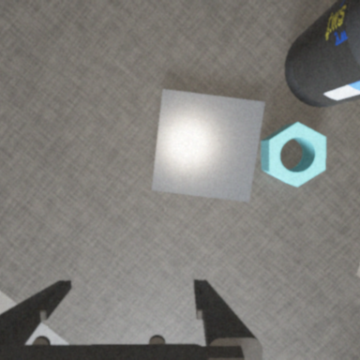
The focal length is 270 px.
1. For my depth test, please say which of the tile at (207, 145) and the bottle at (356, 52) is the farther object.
The tile sits farther back.
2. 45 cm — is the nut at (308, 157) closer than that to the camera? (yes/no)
Yes
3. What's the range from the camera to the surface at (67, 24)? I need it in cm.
Estimated at 19.4 cm.
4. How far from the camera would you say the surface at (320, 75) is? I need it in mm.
The depth is 155 mm.
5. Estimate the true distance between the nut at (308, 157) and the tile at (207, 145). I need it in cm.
It comes to 7.3 cm.
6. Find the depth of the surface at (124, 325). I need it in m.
About 0.227 m from the camera.
